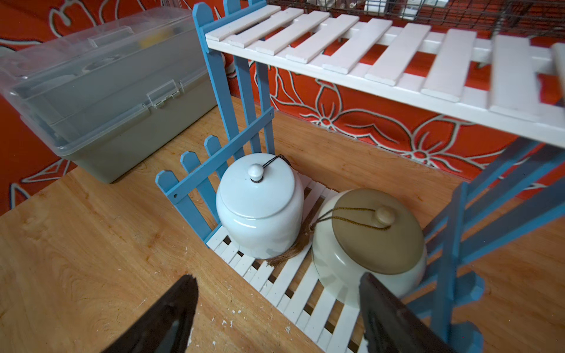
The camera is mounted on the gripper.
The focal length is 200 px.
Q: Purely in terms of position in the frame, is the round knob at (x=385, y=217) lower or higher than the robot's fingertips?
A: Higher.
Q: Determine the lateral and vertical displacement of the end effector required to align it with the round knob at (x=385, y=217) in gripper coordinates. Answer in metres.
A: Right 0.113 m, down 0.044 m.
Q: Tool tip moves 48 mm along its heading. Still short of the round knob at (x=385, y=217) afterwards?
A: Yep.
